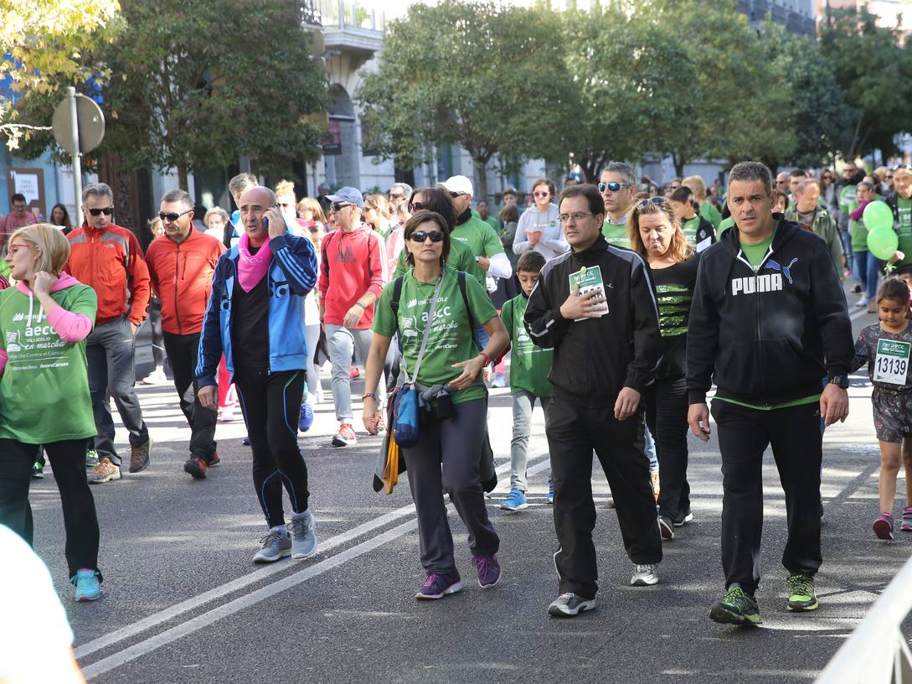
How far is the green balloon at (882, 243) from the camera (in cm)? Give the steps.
Opposite edges: (882, 225), (882, 260)
True size ≈ 33.0 cm
Apparent size = 260 - 225 = 35 px
Focal length ≈ 1410 px
Distance from the camera = focal length * true size / apparent size = 1410 * 33.0 / 35 = 1329.4 cm
